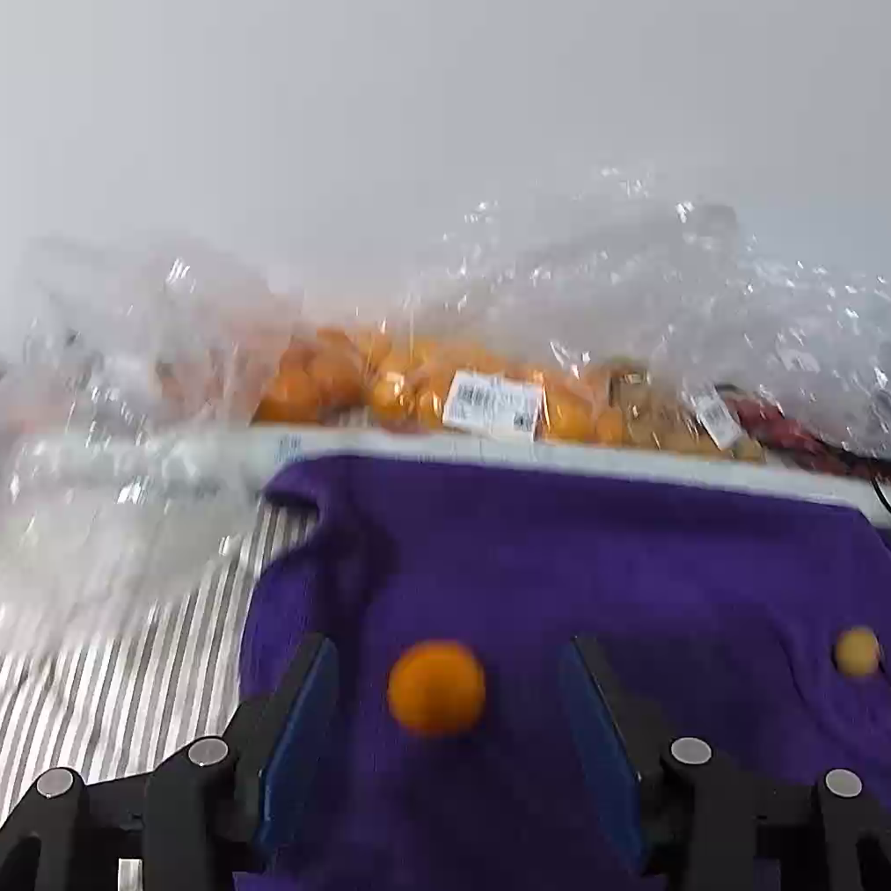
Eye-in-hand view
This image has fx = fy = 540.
Does the orange fit in 0.06 m of space side to side?
Yes.
What depth does the camera see the purple towel at (metres)?
0.262 m.
Give me the depth of the orange. I need it in metres.
0.178 m.
